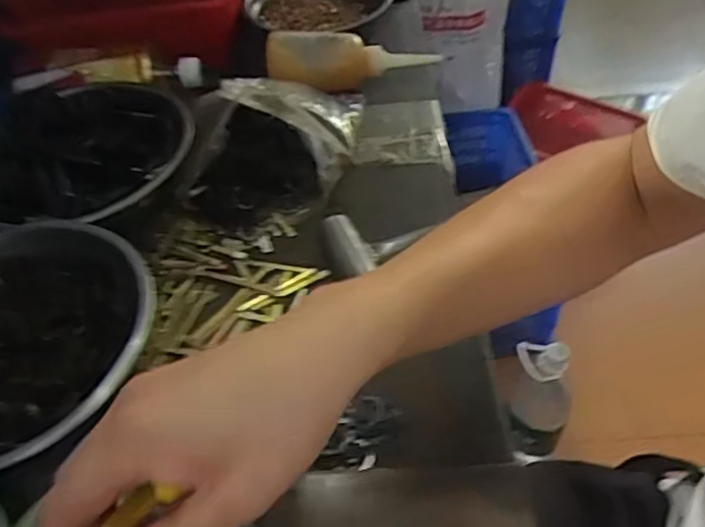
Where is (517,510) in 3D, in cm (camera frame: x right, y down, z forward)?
(9.2, 13.8, 36.7)

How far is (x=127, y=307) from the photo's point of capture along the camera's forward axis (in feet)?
1.481

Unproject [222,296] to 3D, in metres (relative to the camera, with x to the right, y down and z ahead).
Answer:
(-0.101, 0.026, 0.508)

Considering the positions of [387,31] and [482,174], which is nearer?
[387,31]

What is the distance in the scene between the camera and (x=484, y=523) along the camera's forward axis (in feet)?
1.203

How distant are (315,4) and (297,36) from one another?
14.1 cm

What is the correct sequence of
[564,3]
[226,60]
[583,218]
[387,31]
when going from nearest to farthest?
1. [583,218]
2. [226,60]
3. [387,31]
4. [564,3]

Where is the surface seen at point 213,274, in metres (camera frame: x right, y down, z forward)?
(-0.111, 0.009, 0.522)

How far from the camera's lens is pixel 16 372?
0.429 metres

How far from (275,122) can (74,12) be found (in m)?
0.251

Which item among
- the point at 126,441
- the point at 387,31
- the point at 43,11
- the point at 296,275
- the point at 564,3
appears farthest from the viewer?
the point at 564,3

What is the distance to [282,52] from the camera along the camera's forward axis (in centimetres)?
64.4

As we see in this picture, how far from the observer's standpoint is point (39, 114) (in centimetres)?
60.1

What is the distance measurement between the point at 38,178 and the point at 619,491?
1.756 ft

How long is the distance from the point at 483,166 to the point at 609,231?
3.880ft

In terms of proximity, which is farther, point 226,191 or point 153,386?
point 226,191

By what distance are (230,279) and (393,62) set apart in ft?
1.051

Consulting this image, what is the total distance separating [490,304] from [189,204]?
295mm

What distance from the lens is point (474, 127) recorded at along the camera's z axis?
4.891 feet

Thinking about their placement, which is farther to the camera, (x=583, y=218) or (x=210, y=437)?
(x=583, y=218)

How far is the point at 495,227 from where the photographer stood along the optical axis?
36.2 centimetres

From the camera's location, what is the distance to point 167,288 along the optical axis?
1.680ft

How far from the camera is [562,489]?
50.4 cm
